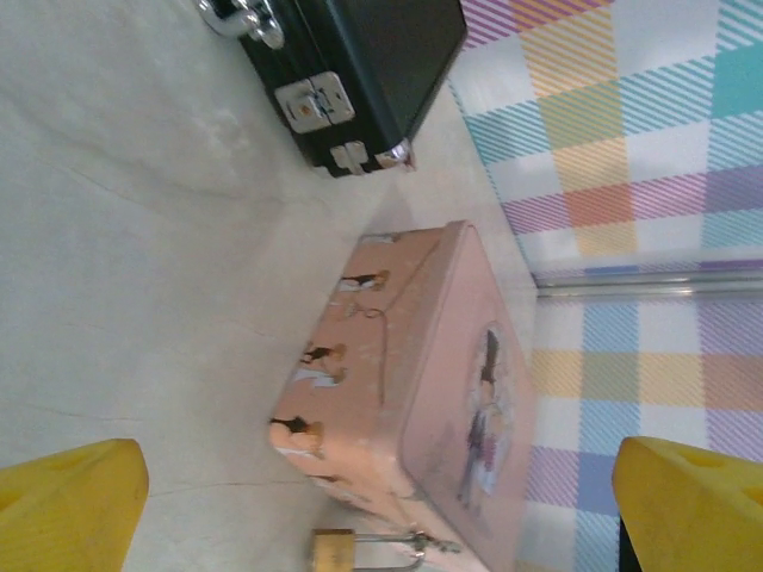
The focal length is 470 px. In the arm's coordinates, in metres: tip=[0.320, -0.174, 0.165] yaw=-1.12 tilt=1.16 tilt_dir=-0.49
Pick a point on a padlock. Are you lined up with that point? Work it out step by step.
Padlock: pixel (334, 551)
Spot straight below the gripper: (10, 415)
Offset right in the picture: about 0.168 m
Offset up in the picture: about -0.102 m
Picture right, in the arm's axes = (cos(yaw), sin(yaw)) = (cos(-1.12), sin(-1.12)) = (0.436, -0.900)
Picture up, in the arm's axes = (-sin(yaw), cos(yaw)) = (0.900, 0.436)
Move = offset right * picture right + offset up * picture up = 0.168 * (0.436, -0.900) + (-0.102) * (0.900, 0.436) = (-0.019, -0.196) m
New position = tip + move = (0.320, -0.174) + (-0.019, -0.196) = (0.301, -0.370) m
Distance to move = sqrt((-0.019)^2 + (-0.196)^2) = 0.197 m
Lined up (within 0.02 m)? 0.197 >= 0.02, so no
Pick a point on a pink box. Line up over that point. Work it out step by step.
Pink box: pixel (417, 393)
Spot straight below the gripper: (10, 415)
Offset right in the picture: about 0.141 m
Offset up in the picture: about -0.002 m
Picture right, in the arm's axes = (cos(yaw), sin(yaw)) = (cos(-1.12), sin(-1.12)) = (0.436, -0.900)
Picture up, in the arm's axes = (-sin(yaw), cos(yaw)) = (0.900, 0.436)
Move = offset right * picture right + offset up * picture up = 0.141 * (0.436, -0.900) + (-0.002) * (0.900, 0.436) = (0.060, -0.128) m
New position = tip + move = (0.320, -0.174) + (0.060, -0.128) = (0.380, -0.302) m
Distance to move = sqrt(0.060^2 + (-0.128)^2) = 0.141 m
Lined up to begin with (within 0.02 m)? 0.141 >= 0.02, so no
